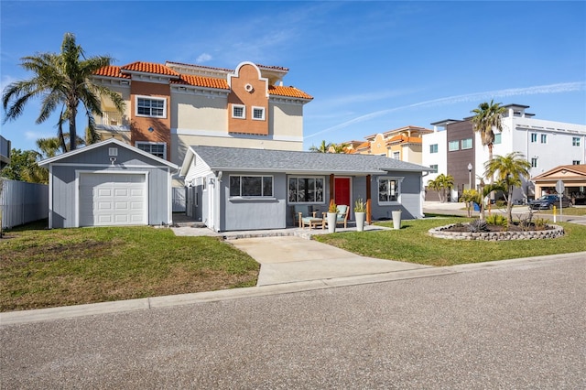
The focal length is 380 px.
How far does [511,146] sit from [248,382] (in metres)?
49.2

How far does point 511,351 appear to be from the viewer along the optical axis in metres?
4.23

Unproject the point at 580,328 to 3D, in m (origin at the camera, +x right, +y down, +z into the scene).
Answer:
(3.76, 1.75, 4.93)

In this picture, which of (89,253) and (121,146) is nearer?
(89,253)

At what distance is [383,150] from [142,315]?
192 feet

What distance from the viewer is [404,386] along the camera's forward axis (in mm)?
3463

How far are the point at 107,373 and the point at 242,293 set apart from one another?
319cm

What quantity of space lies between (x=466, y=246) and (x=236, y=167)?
29.6 ft

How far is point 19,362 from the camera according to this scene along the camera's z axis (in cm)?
403

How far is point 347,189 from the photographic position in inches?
764

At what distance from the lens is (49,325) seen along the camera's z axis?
5207 millimetres

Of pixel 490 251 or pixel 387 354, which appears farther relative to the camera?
pixel 490 251

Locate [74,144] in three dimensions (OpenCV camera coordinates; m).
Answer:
(-13.58, -3.16, 23.42)

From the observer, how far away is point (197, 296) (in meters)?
6.58

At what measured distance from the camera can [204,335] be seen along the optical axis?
15.6ft

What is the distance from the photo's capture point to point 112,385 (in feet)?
11.5

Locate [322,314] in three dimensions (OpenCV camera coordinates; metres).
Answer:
(0.44, 1.78, 5.60)

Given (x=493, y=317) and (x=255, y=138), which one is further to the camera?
(x=255, y=138)

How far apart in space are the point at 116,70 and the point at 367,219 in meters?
22.8

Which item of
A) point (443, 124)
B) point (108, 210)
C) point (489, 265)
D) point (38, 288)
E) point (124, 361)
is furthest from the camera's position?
point (443, 124)

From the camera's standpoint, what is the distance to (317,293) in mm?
6840

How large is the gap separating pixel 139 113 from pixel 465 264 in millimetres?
26616

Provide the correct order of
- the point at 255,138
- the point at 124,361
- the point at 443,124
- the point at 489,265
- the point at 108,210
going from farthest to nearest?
1. the point at 443,124
2. the point at 255,138
3. the point at 108,210
4. the point at 489,265
5. the point at 124,361
